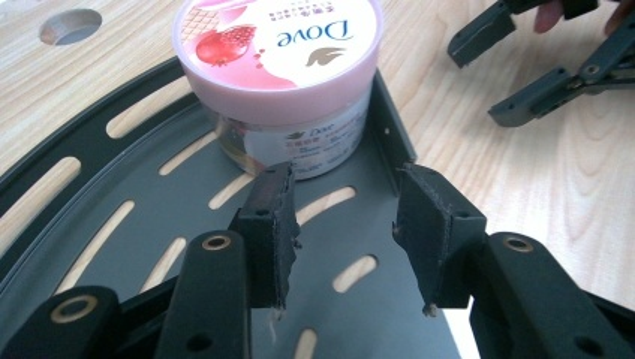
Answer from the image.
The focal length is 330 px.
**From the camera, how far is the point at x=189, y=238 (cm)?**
Depth: 17.0 centimetres.

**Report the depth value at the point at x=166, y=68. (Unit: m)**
It's about 0.185 metres away.

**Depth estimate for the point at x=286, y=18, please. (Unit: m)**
0.149 metres or so.

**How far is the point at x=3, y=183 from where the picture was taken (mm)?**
About 144 millimetres from the camera.

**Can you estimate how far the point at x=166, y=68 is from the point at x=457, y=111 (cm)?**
I get 18.1 centimetres.

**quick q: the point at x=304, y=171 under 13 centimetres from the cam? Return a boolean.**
false

